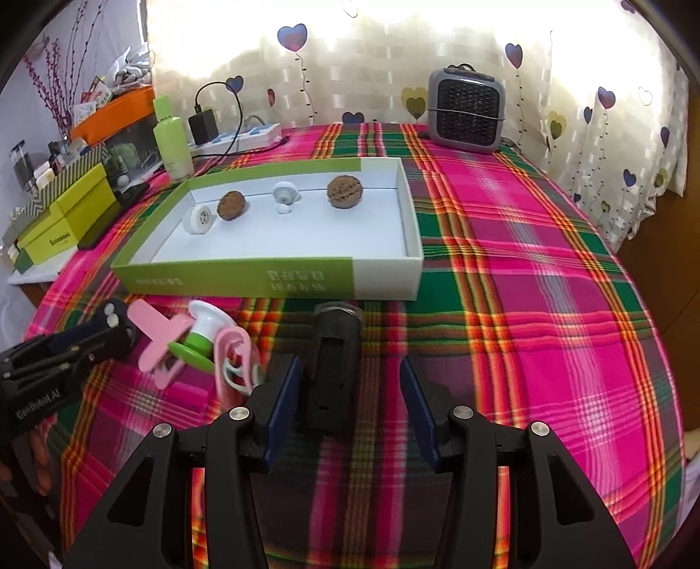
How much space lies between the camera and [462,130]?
1.041 ft

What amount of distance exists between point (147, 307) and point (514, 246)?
0.930 ft

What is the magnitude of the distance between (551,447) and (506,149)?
0.500 m

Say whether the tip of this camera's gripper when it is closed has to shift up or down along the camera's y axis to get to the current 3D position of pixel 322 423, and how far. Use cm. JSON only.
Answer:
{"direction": "down", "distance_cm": 1.8}

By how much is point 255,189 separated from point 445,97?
11.54 inches

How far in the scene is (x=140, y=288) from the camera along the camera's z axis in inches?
6.87

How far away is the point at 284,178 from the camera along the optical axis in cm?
25.1

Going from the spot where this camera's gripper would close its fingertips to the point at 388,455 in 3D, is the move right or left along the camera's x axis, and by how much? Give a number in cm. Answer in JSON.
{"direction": "right", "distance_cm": 1.8}

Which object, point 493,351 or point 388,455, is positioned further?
point 493,351

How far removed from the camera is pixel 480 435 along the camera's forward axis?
0.208 feet

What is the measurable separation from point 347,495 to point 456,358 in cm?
9.0

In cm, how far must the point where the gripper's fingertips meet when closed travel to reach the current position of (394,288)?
5.4

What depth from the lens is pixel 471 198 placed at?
24.4cm

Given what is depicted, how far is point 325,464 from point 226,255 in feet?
0.567

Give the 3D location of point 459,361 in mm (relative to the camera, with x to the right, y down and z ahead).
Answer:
(60, 37, 134)

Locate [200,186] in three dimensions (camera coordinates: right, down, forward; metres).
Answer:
(-0.168, -0.123, 0.257)

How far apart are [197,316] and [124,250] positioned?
4.96 inches

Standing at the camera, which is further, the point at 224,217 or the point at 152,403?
the point at 224,217

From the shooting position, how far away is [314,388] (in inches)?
4.40

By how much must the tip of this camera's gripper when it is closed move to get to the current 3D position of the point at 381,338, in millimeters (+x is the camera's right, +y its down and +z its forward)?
(18, -12, 19)

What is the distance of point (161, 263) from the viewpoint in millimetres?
151

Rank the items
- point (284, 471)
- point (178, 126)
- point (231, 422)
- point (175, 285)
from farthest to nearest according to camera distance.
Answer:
point (178, 126), point (175, 285), point (284, 471), point (231, 422)

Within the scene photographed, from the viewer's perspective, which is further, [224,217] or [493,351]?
[224,217]

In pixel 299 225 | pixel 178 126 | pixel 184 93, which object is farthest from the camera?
pixel 184 93

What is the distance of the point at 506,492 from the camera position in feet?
0.276

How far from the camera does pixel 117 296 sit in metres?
0.187

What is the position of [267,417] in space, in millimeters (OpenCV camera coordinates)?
(-25, 38, 75)
